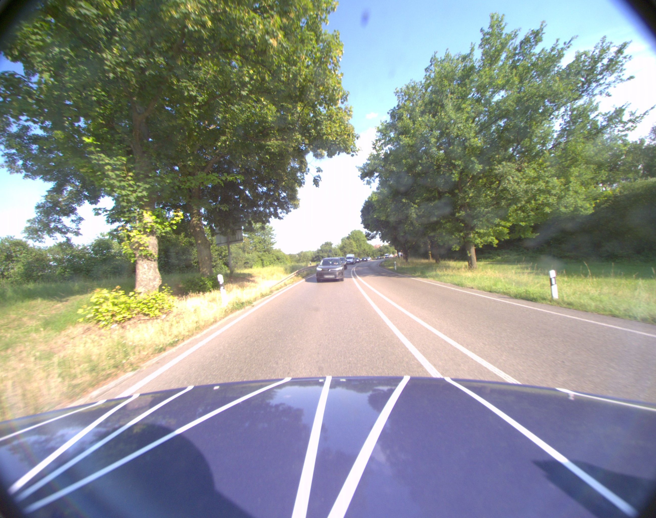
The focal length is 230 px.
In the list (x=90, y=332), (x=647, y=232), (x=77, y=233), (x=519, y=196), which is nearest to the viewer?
(x=90, y=332)

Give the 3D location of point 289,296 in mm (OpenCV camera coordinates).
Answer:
(-1828, 1594, 10625)

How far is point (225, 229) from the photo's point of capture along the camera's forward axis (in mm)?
15374

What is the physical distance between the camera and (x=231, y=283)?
1349cm

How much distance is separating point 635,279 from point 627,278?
1.86 ft

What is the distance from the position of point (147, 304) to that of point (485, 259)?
45.0 metres

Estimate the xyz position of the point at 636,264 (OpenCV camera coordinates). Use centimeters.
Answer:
(2513, 27, 1886)

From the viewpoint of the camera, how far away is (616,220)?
24.0 metres

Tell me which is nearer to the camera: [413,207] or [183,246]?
[183,246]

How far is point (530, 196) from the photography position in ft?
40.7

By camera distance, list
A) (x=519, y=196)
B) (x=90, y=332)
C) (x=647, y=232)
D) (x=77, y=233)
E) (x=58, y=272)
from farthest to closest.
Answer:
(x=647, y=232)
(x=58, y=272)
(x=519, y=196)
(x=77, y=233)
(x=90, y=332)

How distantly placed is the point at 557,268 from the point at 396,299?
22567 millimetres

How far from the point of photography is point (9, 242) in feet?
47.2

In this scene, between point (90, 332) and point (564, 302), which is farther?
point (564, 302)

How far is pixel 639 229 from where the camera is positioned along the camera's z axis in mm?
22484

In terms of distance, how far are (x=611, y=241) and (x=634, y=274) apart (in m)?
12.2

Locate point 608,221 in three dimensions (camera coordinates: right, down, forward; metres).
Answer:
(30.74, -4.40, 25.35)

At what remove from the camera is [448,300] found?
8386mm

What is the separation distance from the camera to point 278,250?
1641 inches

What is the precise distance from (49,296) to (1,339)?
293 cm

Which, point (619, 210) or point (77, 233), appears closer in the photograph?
point (77, 233)

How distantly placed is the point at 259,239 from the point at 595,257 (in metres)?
43.3

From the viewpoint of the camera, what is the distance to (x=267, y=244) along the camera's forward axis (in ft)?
131
